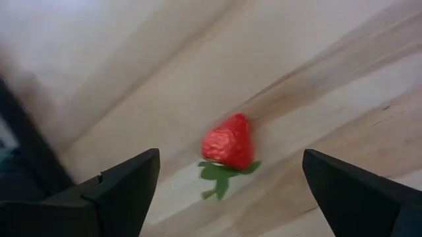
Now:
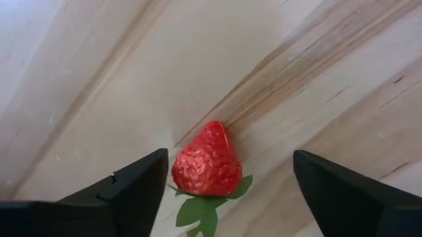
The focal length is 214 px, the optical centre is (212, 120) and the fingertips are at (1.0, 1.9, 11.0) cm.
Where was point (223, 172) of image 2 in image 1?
[241, 148]
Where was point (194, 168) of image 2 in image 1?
[220, 141]
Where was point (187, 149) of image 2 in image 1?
[216, 128]
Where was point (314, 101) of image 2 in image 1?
[318, 112]
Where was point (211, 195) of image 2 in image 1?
[228, 163]
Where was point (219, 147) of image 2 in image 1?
[241, 131]
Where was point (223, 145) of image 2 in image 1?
[244, 131]
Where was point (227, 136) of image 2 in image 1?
[248, 126]
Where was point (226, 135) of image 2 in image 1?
[247, 125]
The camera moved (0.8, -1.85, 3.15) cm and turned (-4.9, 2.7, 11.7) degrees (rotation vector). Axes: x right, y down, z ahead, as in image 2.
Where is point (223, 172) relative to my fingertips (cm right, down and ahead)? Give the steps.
In image 1: (241, 148)
Lens distortion: small
Corrected for the turn = (241, 148) rotated by (4.9, -2.7, -11.7) degrees = (234, 124)
Parallax in y = 124 − 172 = -48 px
Pixels from centre = 124 − 120 = 4 px
Depth = (focal length × move down − pixels from centre × move ahead) ÷ parallax = (214 × (-1.85) − 4 × 3.15) ÷ (-48) = (-395.9 − 12.6) ÷ (-48) = -408.5 ÷ (-48) = 8.5 cm
Right of the camera = (x − centre x) × depth ÷ focal length = (223 − 212) × 8.5 ÷ 214 = 0.4 cm
Down from the camera = (y − centre y) × depth ÷ focal length = (172 − 120) × 8.5 ÷ 214 = 2.1 cm
Offset = (right, down, depth) − fingertips = (0.4, 2.1, 8.5) − (1.0, 1.9, 11.0) = (-0.6, 0.2, -2.5) cm
Would closing now pinch that exact spot? yes
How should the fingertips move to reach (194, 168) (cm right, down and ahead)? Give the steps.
In image 1: (220, 141)
Lens distortion: small
Corrected for the turn = (220, 141) rotated by (4.9, -2.7, -11.7) degrees = (212, 122)
Parallax in y = 122 − 168 = -46 px
Pixels from centre = 122 − 120 = 2 px
Depth = (focal length × move down − pixels from centre × move ahead) ÷ parallax = (214 × (-1.85) − 2 × 3.15) ÷ (-46) = (-395.9 − 6.3) ÷ (-46) = -402.2 ÷ (-46) = 8.7 cm
Right of the camera = (x − centre x) × depth ÷ focal length = (194 − 212) × 8.7 ÷ 214 = -0.7 cm
Down from the camera = (y − centre y) × depth ÷ focal length = (168 − 120) × 8.7 ÷ 214 = 2.0 cm
Offset = (right, down, depth) − fingertips = (-0.7, 2.0, 8.7) − (1.0, 1.9, 11.0) = (-1.7, 0.1, -2.3) cm
Would closing now pinch that exact spot? yes
